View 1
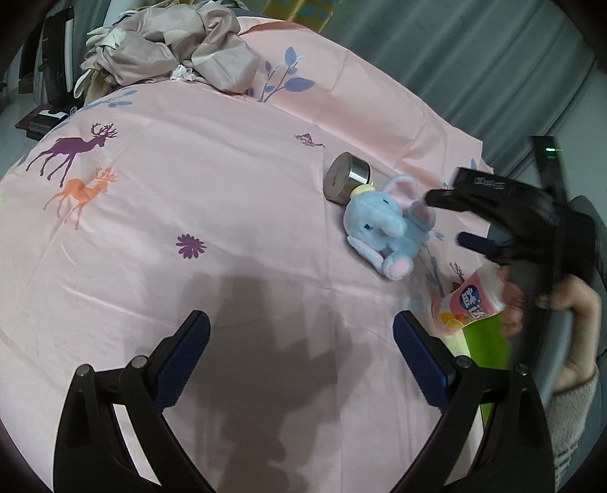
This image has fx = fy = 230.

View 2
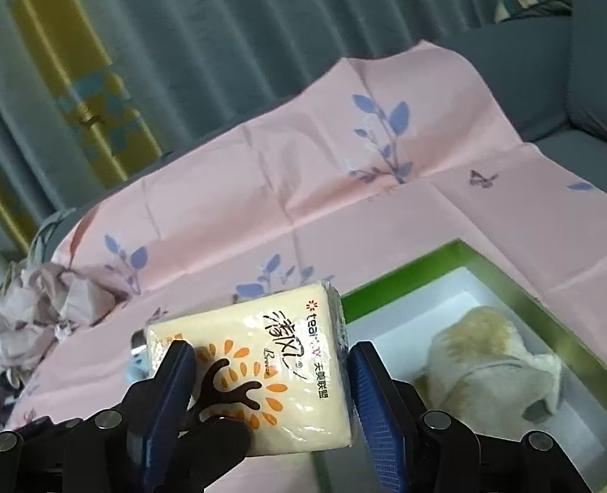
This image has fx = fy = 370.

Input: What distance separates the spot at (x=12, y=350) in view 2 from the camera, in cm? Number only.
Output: 57.8
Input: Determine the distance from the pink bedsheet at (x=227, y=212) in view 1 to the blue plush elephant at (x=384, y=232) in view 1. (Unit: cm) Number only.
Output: 15.0
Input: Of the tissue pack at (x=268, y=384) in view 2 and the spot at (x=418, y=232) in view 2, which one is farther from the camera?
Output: spot at (x=418, y=232) in view 2
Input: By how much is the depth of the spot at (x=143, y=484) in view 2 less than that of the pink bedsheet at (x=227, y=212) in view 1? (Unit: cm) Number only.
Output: 14.0
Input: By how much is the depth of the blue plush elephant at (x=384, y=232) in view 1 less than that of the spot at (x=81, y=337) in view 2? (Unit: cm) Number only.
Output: 42.3
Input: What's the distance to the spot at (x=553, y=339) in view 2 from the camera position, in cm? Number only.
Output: 22.8
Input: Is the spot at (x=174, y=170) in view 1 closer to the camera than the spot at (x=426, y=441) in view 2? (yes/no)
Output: No.
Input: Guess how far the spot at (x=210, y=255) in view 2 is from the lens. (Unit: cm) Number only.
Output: 71.1
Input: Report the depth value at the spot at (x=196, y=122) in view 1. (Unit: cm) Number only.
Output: 25.5
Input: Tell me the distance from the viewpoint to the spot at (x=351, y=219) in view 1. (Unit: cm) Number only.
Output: 24.1
